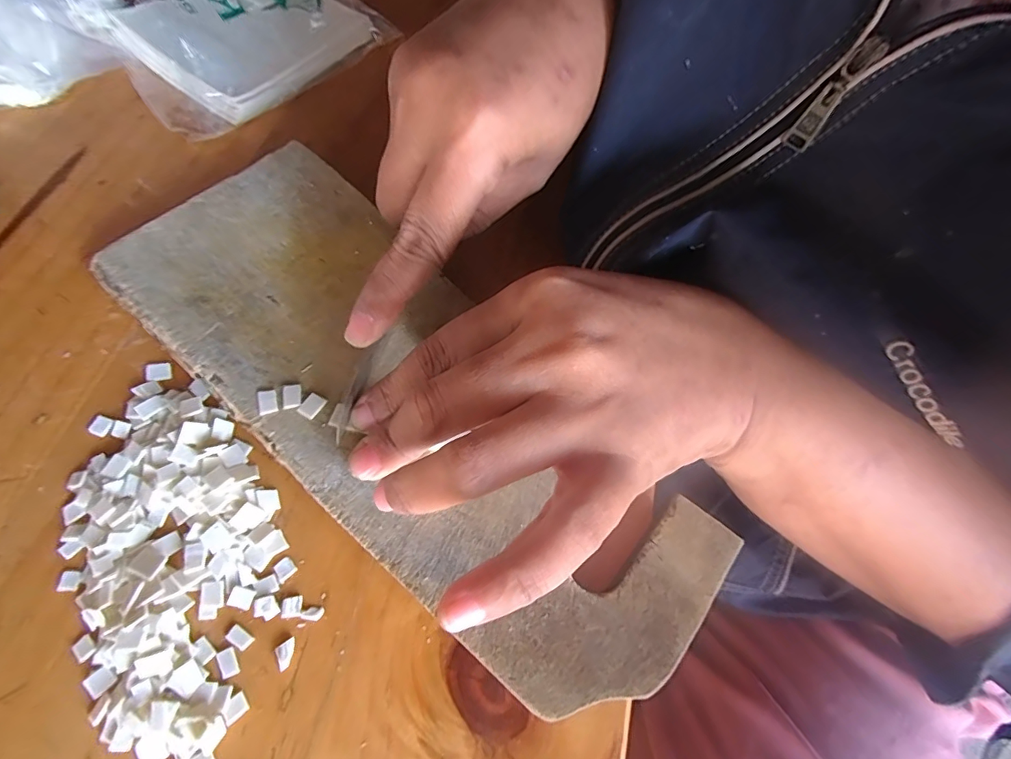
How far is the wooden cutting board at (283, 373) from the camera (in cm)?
18.3
